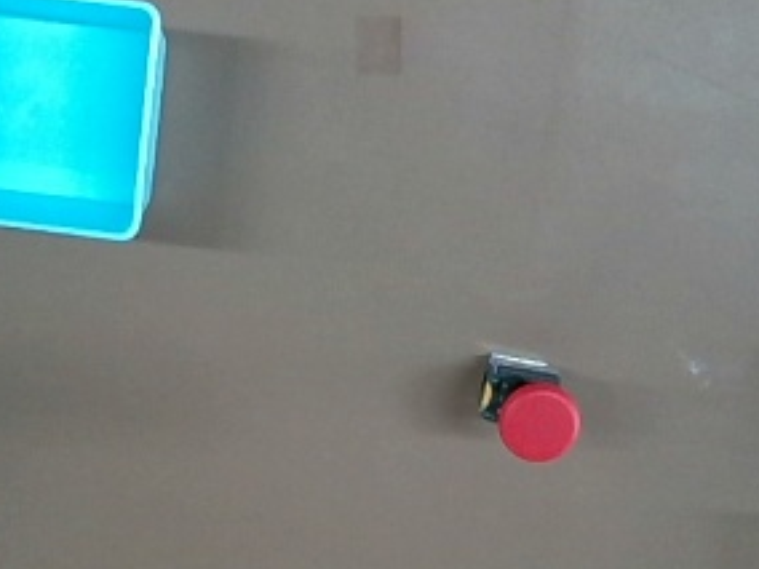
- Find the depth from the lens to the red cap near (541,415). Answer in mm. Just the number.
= 491
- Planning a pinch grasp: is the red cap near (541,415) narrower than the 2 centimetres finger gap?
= no
